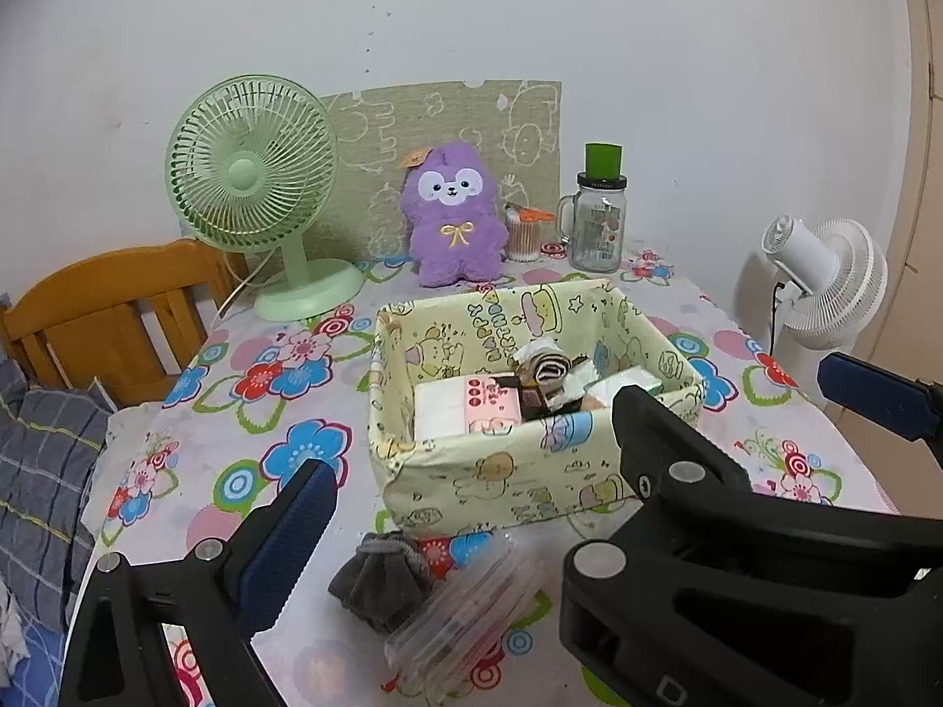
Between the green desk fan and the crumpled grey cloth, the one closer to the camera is the crumpled grey cloth.
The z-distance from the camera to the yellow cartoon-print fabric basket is 21.7cm.
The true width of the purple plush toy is 13.6cm.
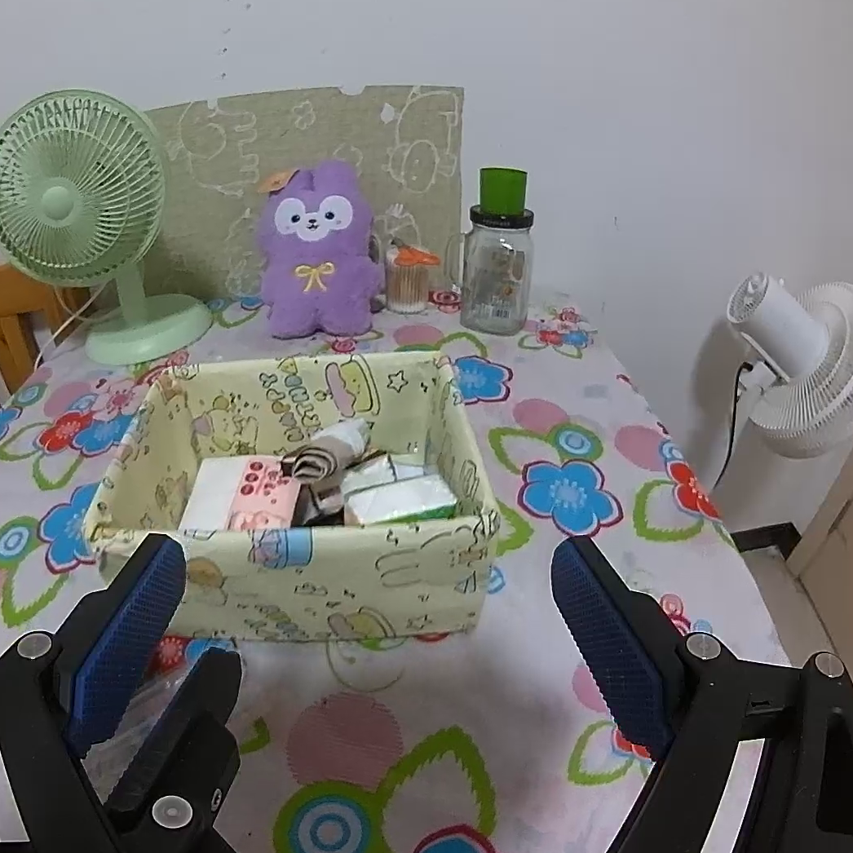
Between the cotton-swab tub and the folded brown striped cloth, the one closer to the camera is the folded brown striped cloth.
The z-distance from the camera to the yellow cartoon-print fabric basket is 22.0cm.
